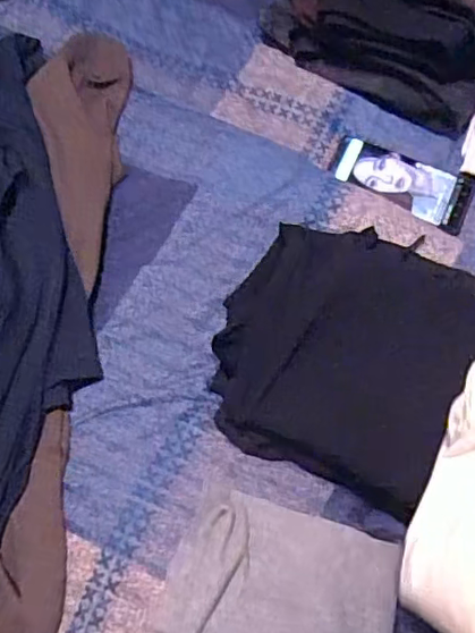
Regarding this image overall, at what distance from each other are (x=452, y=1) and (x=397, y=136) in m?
0.156

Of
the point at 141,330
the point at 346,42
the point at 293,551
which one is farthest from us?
the point at 346,42

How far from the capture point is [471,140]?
0.749m

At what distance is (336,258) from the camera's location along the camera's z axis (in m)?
0.601

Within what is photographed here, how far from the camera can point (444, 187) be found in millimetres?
740

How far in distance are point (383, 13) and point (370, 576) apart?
0.569m

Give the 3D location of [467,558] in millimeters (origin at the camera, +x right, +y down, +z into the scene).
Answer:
(150, 157, 445)

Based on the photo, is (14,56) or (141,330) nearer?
(141,330)

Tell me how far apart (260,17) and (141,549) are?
640mm

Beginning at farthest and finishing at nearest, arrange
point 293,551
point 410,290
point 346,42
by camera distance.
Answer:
1. point 346,42
2. point 410,290
3. point 293,551

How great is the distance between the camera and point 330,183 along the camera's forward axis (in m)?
0.697

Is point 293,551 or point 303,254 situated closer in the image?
point 293,551

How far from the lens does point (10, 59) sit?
0.765 meters

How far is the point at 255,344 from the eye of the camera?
564 millimetres

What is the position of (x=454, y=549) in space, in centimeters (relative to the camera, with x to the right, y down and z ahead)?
(14.5, 15.5, 45.7)

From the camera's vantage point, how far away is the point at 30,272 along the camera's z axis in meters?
0.651

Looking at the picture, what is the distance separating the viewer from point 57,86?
0.728 metres

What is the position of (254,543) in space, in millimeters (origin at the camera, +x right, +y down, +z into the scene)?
(13, 178, 534)

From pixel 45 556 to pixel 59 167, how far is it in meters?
0.387

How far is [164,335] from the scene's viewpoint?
657 mm

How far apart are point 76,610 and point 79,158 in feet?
1.457

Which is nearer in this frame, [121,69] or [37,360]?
[37,360]

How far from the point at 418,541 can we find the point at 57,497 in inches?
12.01
